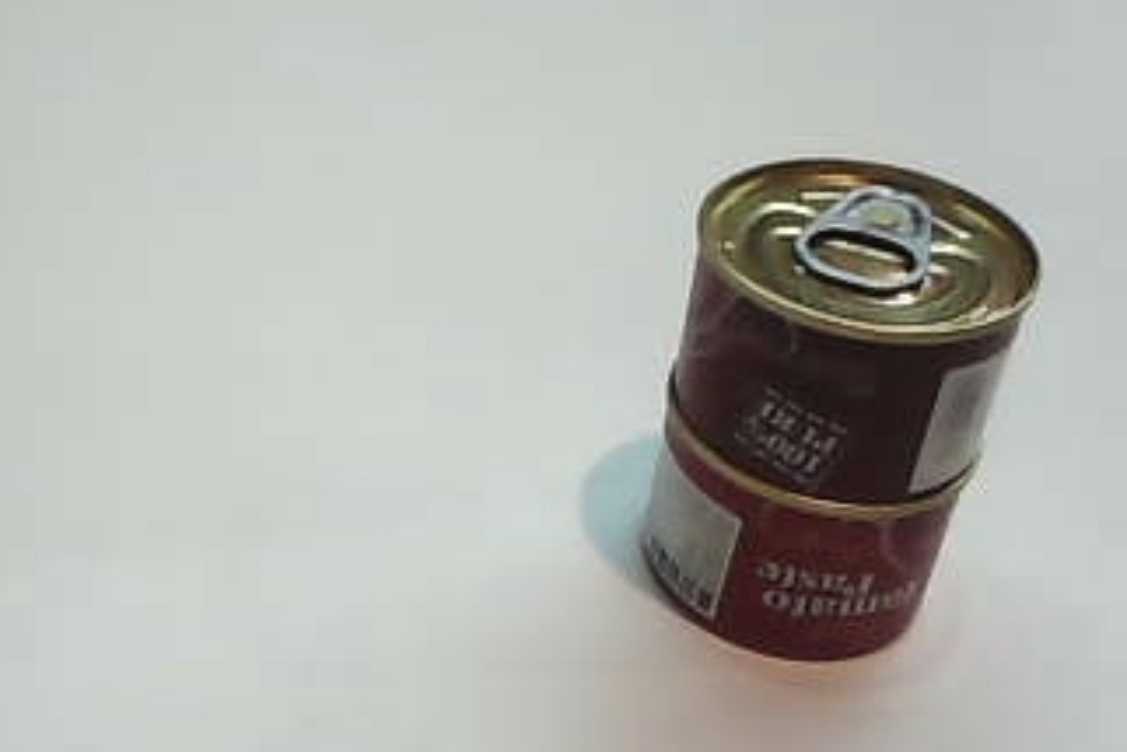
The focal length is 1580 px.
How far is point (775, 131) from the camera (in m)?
0.45
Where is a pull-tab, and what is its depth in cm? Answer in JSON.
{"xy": [880, 222], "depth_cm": 27.2}
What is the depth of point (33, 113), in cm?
44.3
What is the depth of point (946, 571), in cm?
30.9
